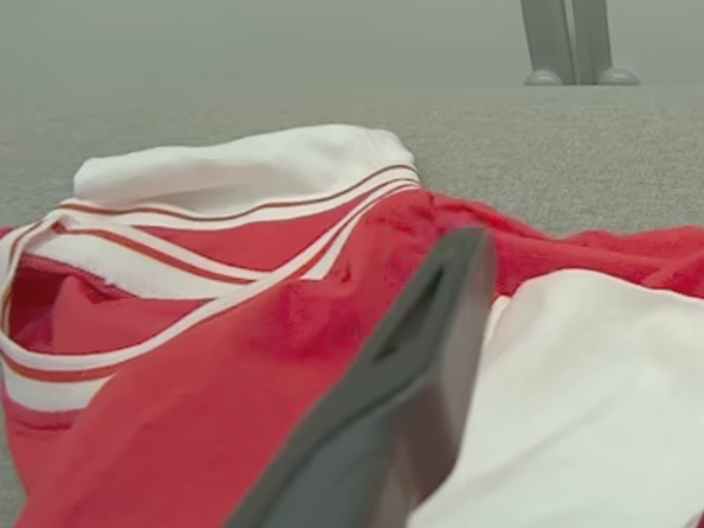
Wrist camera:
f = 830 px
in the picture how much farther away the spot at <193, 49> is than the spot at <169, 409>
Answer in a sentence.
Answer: The offset in depth of the spot at <193, 49> relative to the spot at <169, 409> is 0.659 meters.
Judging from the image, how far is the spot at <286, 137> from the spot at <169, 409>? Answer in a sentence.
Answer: The 3D distance between the spot at <286, 137> and the spot at <169, 409> comes to 0.164 meters.
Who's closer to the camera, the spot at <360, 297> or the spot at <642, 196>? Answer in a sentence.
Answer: In this photo, of the spot at <360, 297> and the spot at <642, 196>, the one closer to the camera is the spot at <360, 297>.
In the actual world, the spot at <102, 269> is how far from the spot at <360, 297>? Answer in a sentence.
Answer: The distance from the spot at <102, 269> to the spot at <360, 297> is 0.113 meters.
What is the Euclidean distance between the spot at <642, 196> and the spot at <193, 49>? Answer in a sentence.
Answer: Taking depth into account, the spot at <642, 196> and the spot at <193, 49> are 0.659 meters apart.
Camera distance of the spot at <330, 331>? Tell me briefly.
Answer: The depth at the spot at <330, 331> is 0.244 meters.
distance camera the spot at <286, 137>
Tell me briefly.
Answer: The spot at <286, 137> sits 0.366 meters from the camera.
